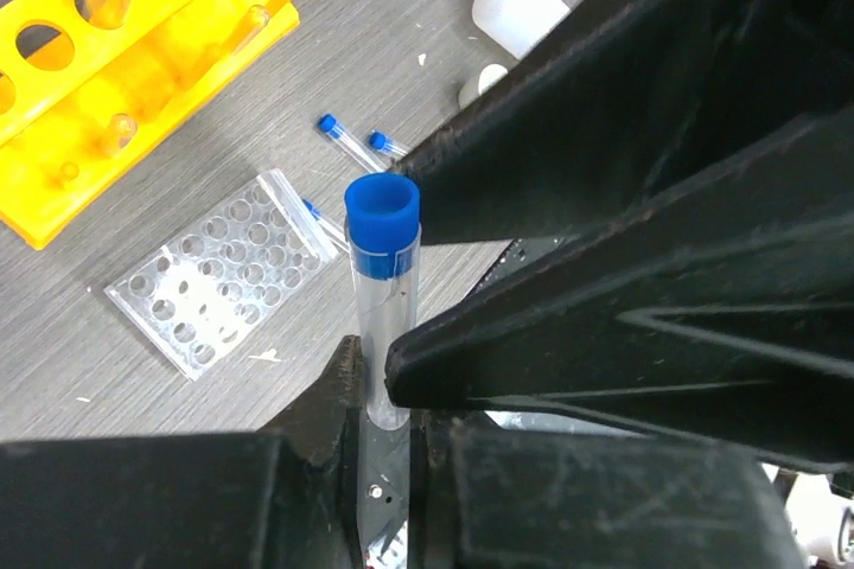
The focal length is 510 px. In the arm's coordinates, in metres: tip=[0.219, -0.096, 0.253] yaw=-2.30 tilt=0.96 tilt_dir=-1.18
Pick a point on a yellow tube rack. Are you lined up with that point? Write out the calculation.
Yellow tube rack: pixel (81, 106)
Spot straight below the gripper: (384, 348)
Error right in the image ~ -0.072 m
Error up in the image ~ 0.118 m
Image right, in the arm's axes = (cos(yaw), sin(yaw)) = (cos(-2.30), sin(-2.30)) = (-0.666, -0.746)
Image up, in the arm's axes = (-sin(yaw), cos(yaw)) = (0.746, -0.666)
Move = error right * image right + error up * image up = -0.072 * (-0.666, -0.746) + 0.118 * (0.746, -0.666) = (0.136, -0.025) m
Goal = tip + move = (0.219, -0.096) + (0.136, -0.025) = (0.355, -0.121) m
Distance to move = sqrt(0.136**2 + (-0.025)**2) = 0.138 m
Lined up (within 0.02 m)? 0.138 >= 0.02, so no
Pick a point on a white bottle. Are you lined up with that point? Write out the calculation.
White bottle: pixel (517, 23)
Spot straight below the gripper: (384, 348)
Error right in the image ~ 0.261 m
Error up in the image ~ 0.240 m
Image right, in the arm's axes = (cos(yaw), sin(yaw)) = (cos(-2.30), sin(-2.30)) = (-0.666, -0.746)
Image up, in the arm's axes = (-sin(yaw), cos(yaw)) = (0.746, -0.666)
Move = error right * image right + error up * image up = 0.261 * (-0.666, -0.746) + 0.240 * (0.746, -0.666) = (0.005, -0.355) m
Goal = tip + move = (0.219, -0.096) + (0.005, -0.355) = (0.224, -0.451) m
Distance to move = sqrt(0.005**2 + (-0.355)**2) = 0.355 m
Lined up (within 0.02 m)? 0.355 >= 0.02, so no
